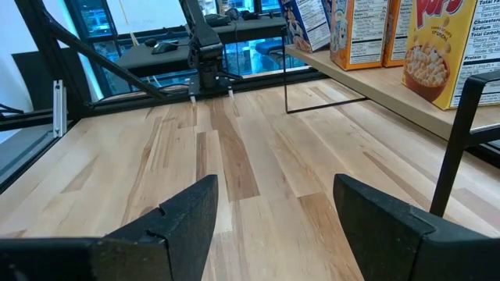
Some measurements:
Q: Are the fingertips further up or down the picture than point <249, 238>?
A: Up
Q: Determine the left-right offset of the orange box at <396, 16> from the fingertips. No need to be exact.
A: Right: 0.14 metres
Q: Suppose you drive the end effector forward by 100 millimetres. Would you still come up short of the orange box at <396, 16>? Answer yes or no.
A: Yes
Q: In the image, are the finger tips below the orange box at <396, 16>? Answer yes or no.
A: Yes
